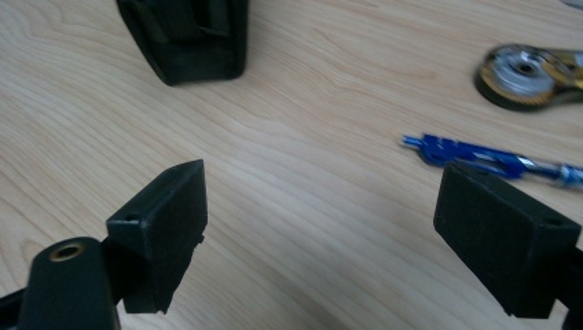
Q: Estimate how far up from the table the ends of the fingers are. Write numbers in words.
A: Four centimetres.
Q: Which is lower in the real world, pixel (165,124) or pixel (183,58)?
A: Pixel (165,124).
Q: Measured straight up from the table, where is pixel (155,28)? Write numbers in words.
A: Four centimetres.
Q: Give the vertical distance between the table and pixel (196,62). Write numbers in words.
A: Two centimetres.
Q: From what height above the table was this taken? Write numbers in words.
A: Thirteen centimetres.
